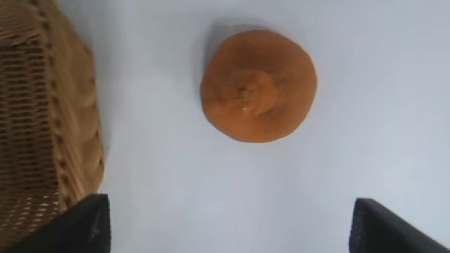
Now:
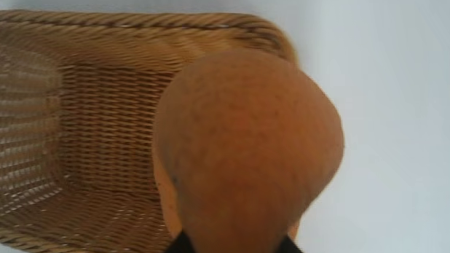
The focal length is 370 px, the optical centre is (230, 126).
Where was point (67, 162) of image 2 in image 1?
out of view
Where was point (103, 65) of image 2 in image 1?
out of view
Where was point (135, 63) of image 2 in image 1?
out of view
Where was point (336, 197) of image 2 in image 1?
[158, 144]
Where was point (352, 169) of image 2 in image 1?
[166, 115]
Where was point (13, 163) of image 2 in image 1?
out of view
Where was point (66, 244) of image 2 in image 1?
out of view
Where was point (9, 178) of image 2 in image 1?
out of view
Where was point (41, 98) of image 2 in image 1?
out of view
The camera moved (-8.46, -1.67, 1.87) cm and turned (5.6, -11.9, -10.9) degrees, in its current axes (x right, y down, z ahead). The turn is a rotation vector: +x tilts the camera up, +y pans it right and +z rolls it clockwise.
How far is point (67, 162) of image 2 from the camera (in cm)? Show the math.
In image 1: out of view, so can't triangulate
Depth ≈ 38.1 cm
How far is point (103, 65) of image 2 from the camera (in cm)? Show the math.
In image 1: out of view, so can't triangulate
Depth ≈ 36.0 cm
